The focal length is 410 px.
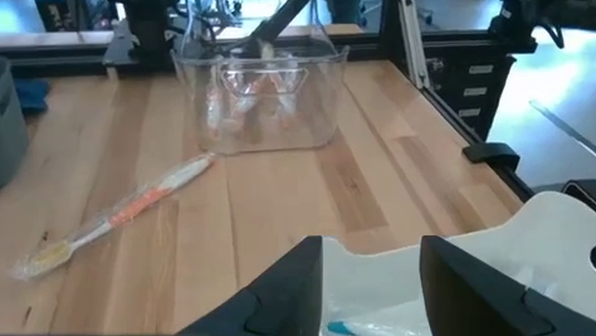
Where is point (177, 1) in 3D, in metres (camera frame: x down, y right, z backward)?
(-0.227, -0.163, -0.585)

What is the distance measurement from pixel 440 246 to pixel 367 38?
0.639 m

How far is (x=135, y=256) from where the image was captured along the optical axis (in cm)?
32.9

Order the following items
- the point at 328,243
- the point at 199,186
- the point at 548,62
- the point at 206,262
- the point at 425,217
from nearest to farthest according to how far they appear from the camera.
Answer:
the point at 328,243
the point at 206,262
the point at 425,217
the point at 199,186
the point at 548,62

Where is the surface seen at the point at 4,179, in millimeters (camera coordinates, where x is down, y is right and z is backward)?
(11, -265, -396)

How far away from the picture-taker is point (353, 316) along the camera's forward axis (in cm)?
25.4

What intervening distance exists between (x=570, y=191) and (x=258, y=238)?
262 millimetres

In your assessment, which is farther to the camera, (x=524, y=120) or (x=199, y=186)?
(x=524, y=120)

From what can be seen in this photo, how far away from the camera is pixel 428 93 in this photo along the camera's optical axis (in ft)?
1.856

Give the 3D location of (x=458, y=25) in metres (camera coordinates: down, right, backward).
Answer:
(-1.164, 1.312, -3.247)

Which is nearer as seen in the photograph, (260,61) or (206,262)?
(206,262)

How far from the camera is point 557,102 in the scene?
2375mm

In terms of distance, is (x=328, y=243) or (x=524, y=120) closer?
(x=328, y=243)

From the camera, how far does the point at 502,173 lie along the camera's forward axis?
1.356ft

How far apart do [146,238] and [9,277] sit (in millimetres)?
94

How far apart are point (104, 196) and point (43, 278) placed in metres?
0.093

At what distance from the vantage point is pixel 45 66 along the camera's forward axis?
0.595 meters

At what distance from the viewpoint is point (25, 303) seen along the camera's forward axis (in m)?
0.295

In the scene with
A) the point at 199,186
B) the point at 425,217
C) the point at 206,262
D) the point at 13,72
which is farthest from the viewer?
the point at 13,72

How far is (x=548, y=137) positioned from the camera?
204.7 cm

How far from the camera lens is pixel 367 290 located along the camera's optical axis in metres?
0.259

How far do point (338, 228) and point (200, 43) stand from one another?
14.44 inches

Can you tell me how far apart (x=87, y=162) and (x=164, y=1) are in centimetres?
25.2
